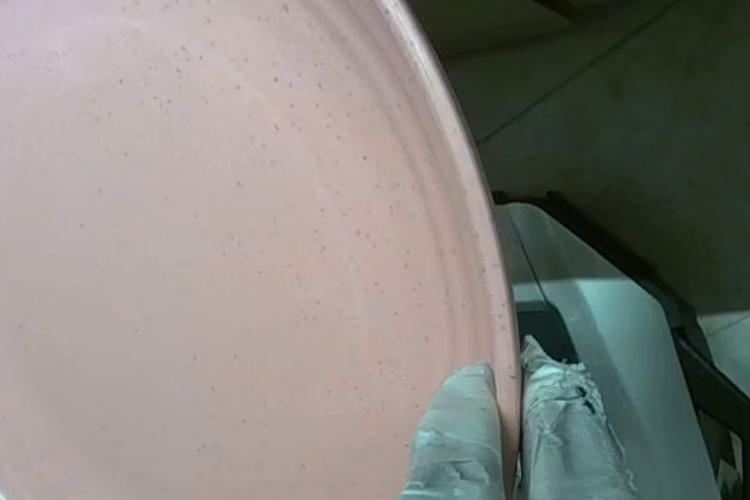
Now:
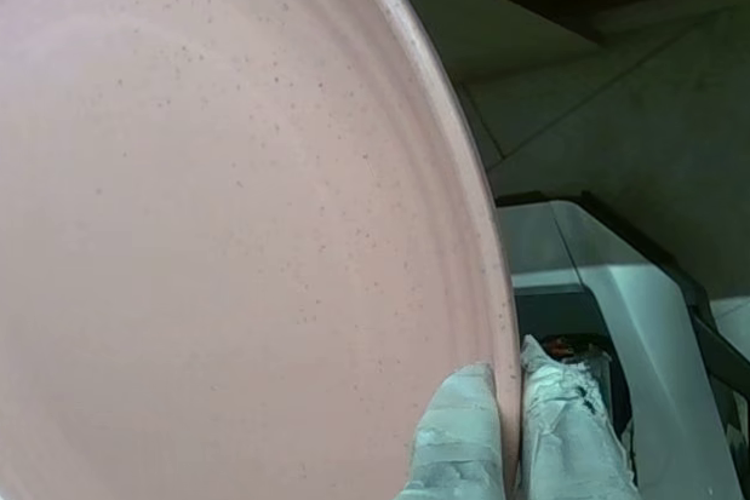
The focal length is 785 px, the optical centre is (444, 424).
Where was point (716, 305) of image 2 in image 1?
[706, 322]
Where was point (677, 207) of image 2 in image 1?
[664, 209]
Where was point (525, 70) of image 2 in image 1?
[489, 52]
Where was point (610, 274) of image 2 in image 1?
[578, 289]
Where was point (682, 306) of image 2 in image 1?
[664, 326]
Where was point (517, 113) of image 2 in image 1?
[483, 101]
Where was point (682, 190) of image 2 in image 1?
[669, 189]
